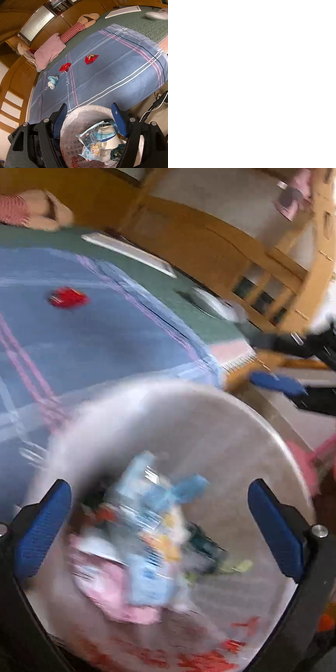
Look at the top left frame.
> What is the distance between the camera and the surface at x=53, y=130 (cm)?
It's about 6.6 centimeters away.
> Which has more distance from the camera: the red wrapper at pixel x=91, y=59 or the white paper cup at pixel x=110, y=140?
The red wrapper is further away.
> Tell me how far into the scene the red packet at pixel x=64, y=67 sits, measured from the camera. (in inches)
Estimated at 19.9 inches.
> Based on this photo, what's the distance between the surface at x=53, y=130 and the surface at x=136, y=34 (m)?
Around 0.483 meters, point to point.
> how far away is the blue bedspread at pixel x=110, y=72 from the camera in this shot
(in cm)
Its depth is about 28.6 centimeters.
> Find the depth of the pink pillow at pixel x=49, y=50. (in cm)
Approximately 93.6 centimeters.
